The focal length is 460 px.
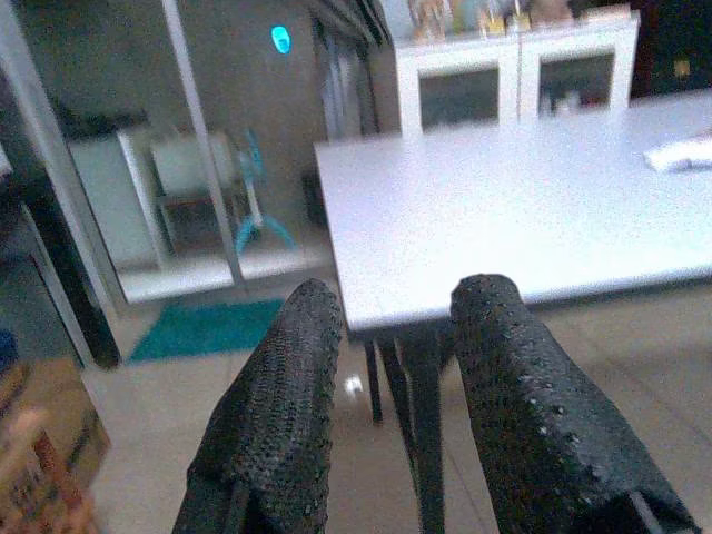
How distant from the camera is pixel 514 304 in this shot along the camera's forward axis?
0.082 meters

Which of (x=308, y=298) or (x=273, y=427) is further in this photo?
(x=308, y=298)

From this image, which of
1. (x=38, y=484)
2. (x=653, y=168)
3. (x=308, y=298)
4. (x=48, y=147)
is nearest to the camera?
(x=308, y=298)

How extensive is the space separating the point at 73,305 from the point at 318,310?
4.795ft

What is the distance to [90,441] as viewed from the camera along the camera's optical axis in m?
1.038

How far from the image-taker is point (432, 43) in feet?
3.835

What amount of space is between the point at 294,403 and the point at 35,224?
55.59 inches

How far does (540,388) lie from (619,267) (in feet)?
1.016

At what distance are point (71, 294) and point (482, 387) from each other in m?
1.473

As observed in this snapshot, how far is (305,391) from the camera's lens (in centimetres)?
6.7

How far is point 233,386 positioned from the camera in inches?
2.72

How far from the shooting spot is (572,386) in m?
0.062

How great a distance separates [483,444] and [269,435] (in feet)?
0.127

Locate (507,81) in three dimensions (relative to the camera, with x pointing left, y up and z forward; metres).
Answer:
(-0.410, 0.509, 1.240)

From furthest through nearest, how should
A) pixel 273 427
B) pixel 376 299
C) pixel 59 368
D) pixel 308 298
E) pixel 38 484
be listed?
pixel 59 368, pixel 38 484, pixel 376 299, pixel 308 298, pixel 273 427

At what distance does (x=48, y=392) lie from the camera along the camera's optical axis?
940mm

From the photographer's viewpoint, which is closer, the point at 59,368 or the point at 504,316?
the point at 504,316

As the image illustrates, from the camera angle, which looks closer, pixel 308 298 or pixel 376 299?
pixel 308 298

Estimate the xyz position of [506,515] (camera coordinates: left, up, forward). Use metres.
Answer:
(-0.022, -0.038, 0.067)

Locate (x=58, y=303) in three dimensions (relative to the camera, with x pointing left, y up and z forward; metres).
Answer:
(0.883, -0.110, 1.310)

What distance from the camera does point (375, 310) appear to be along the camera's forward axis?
31.6cm

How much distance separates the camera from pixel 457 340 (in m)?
0.097

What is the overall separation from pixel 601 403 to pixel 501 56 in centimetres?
133.3
